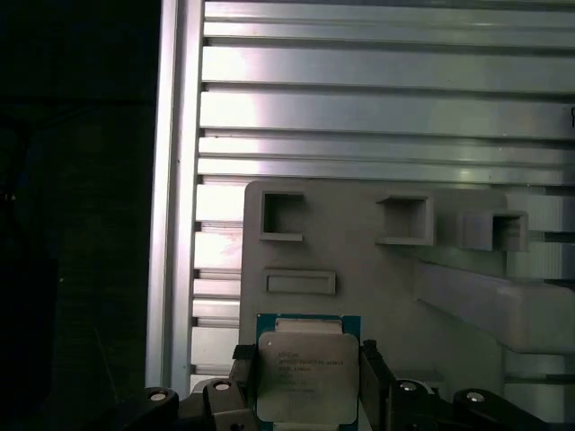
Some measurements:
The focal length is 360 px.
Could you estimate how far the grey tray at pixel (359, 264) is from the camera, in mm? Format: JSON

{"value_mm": 292}

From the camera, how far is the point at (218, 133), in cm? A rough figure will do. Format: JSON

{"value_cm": 31}

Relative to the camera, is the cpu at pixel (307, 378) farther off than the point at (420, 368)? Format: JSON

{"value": false}

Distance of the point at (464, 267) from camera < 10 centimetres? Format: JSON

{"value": false}

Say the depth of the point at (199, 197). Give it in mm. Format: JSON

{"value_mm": 302}

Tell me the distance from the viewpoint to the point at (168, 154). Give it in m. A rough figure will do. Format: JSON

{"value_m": 0.30}

